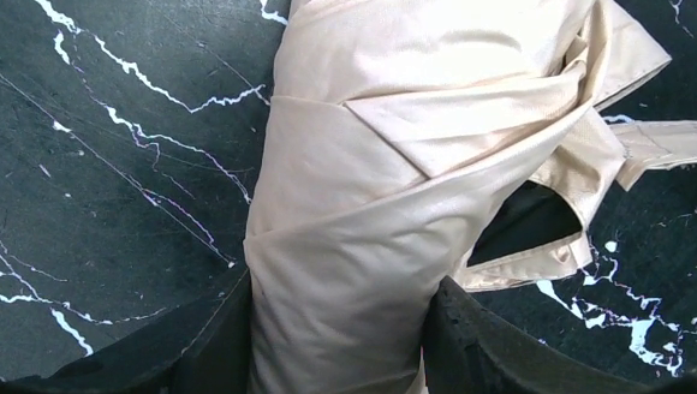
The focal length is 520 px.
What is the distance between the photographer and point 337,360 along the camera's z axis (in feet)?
0.36

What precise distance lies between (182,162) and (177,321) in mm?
59

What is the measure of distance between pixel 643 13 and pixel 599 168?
73 mm

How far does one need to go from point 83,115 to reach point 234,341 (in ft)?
0.25

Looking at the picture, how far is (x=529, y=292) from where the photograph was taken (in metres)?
0.18

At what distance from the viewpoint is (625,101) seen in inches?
6.53

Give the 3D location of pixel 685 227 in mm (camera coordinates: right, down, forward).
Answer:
(120, 11, 183)

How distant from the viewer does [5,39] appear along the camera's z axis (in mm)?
127

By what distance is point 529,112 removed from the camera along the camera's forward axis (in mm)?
105

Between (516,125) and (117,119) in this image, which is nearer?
(516,125)

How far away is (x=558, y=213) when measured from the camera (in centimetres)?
13.8

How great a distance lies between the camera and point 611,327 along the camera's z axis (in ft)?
0.61

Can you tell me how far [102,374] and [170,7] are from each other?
0.10 meters

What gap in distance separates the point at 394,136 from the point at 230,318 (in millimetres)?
47

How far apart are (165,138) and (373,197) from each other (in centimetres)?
7.1

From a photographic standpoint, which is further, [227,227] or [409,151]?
[227,227]

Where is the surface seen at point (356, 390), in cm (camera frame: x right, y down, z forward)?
(0.2, 4.3, 11.5)

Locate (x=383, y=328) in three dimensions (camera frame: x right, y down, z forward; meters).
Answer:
(0.008, 0.028, 0.110)

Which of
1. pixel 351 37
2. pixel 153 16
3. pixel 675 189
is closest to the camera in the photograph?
pixel 351 37

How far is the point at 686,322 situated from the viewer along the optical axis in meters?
0.19

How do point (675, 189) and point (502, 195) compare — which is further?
point (675, 189)

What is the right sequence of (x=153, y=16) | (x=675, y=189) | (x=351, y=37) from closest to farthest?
1. (x=351, y=37)
2. (x=153, y=16)
3. (x=675, y=189)

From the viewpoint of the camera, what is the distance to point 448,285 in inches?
4.68
